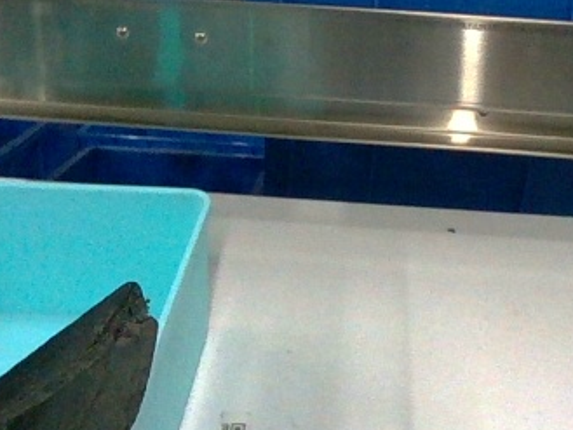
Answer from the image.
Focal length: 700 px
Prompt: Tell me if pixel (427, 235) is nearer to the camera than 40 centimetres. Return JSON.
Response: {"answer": false}

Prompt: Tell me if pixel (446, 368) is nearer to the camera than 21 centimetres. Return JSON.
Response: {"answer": false}

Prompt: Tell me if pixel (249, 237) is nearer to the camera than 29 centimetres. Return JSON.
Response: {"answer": false}

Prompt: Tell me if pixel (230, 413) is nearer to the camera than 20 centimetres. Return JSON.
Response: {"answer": false}

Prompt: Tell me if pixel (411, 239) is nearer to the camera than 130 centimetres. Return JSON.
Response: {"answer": true}

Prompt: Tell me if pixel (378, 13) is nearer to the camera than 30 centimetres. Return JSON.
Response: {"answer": false}

